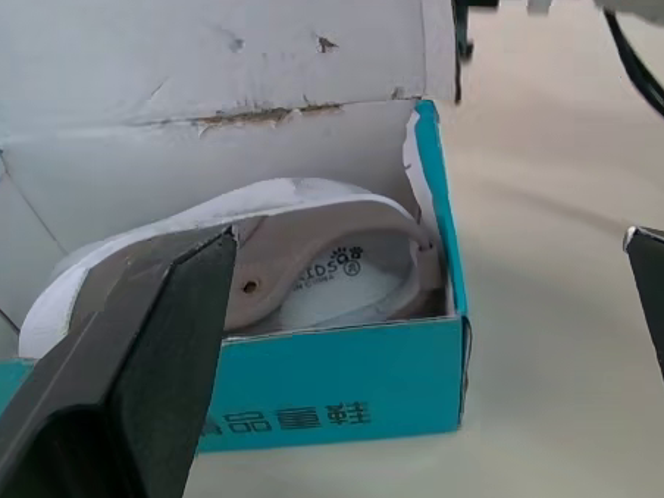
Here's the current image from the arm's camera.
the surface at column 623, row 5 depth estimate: 8.8 in
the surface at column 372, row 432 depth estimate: 9.4 in
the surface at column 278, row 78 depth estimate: 10.0 in
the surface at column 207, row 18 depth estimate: 9.5 in
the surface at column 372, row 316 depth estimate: 9.0 in
